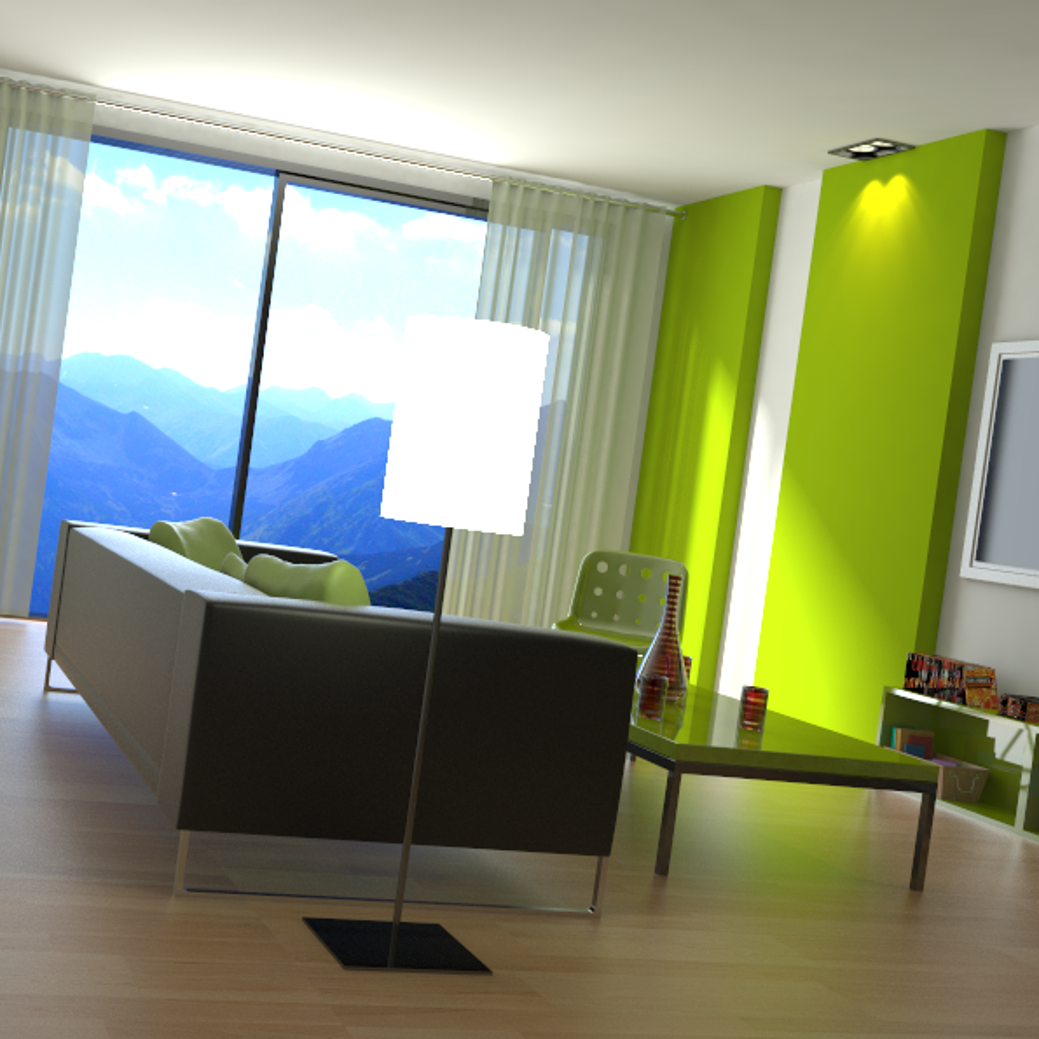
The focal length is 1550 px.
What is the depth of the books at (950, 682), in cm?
588.8
